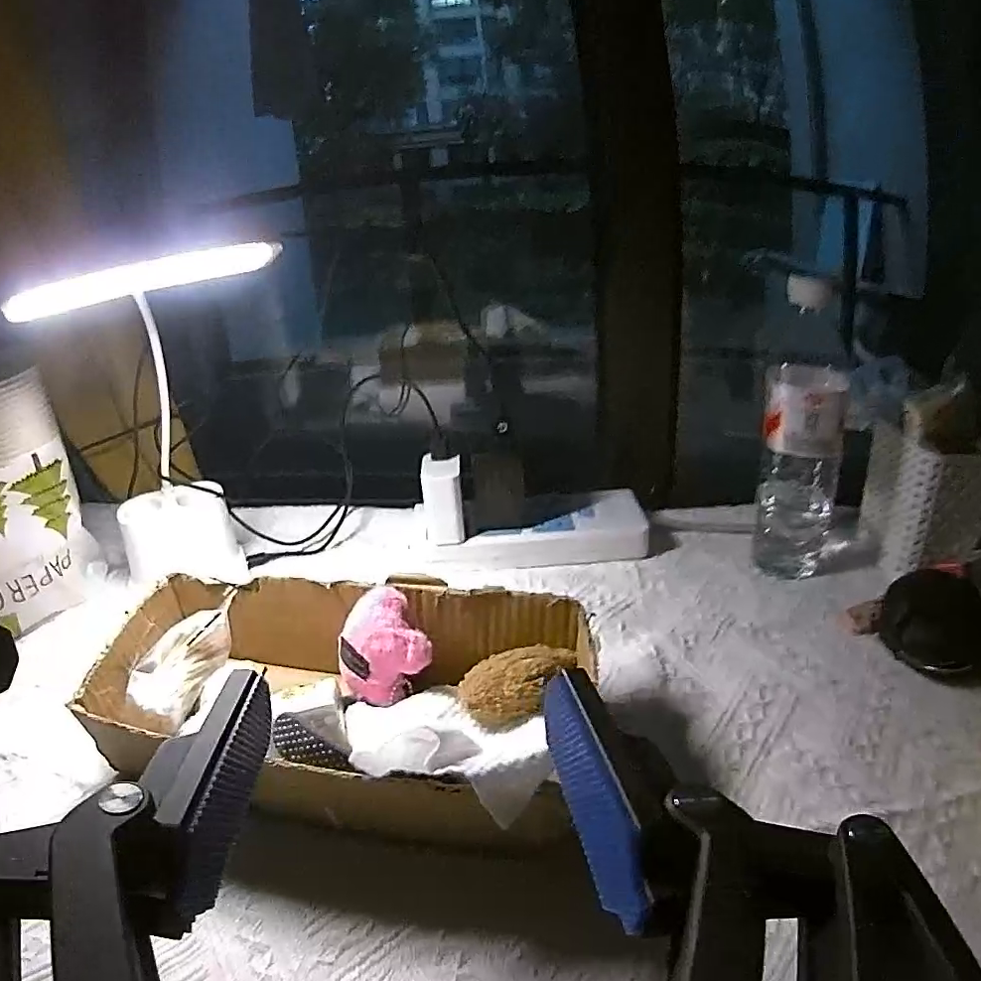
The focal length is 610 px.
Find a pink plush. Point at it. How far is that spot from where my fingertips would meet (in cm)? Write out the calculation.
Where the fingertips would meet: at (412, 687), depth ≈ 12.9 cm
Pink plush: at (382, 645), depth ≈ 31.7 cm
Ahead = object depth − fingertip depth = 31.7 − 12.9 = 18.8 cm
Right of the fingertips ≈ -1.4 cm
Down from the fingertips ≈ 3.0 cm
Total distance = √(ahead² + right² + down²) = √(18.8² + (-1.4)² + 3.0²) = 19.1 cm
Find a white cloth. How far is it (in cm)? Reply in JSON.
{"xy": [457, 750], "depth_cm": 21.9}
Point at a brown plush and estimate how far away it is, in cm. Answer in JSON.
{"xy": [511, 672], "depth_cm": 27.6}
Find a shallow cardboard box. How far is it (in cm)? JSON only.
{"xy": [377, 809], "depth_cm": 24.8}
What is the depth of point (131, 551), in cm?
46.1
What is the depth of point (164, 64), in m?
0.458
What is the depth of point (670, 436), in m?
0.540
